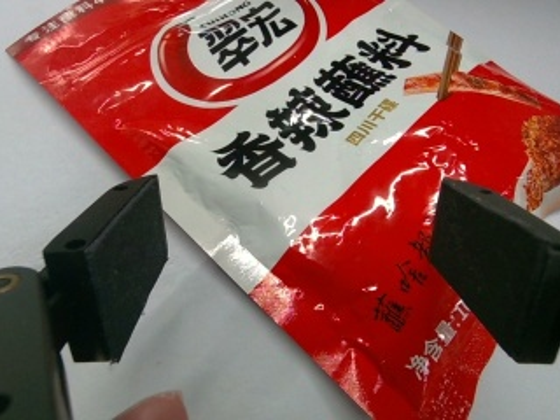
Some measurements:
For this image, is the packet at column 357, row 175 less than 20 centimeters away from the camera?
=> Yes.
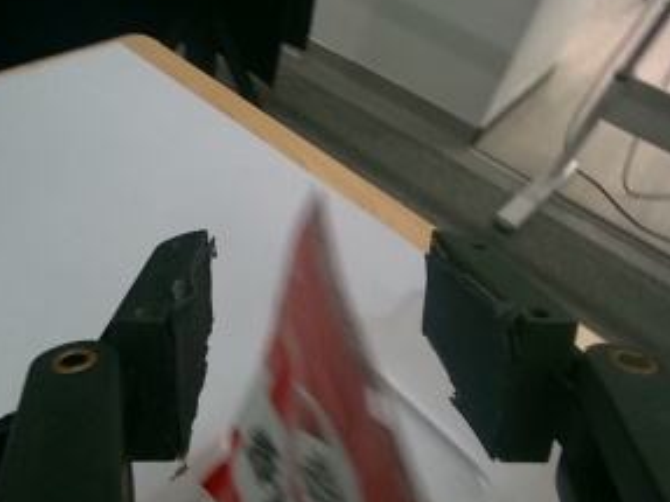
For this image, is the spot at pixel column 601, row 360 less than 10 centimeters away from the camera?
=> Yes.
